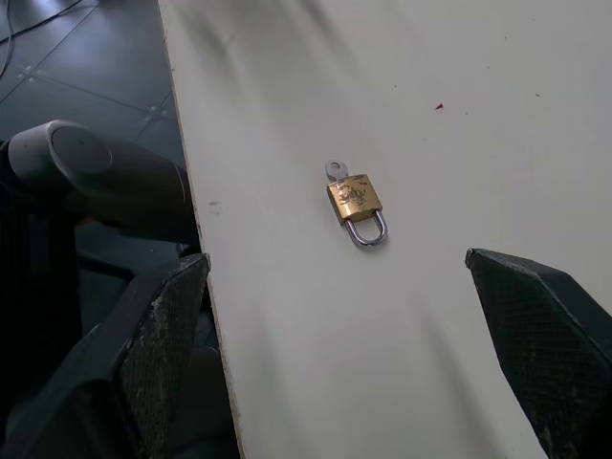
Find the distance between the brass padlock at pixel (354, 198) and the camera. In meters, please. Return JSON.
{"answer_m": 0.202}
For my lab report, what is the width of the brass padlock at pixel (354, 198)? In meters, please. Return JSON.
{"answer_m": 0.024}
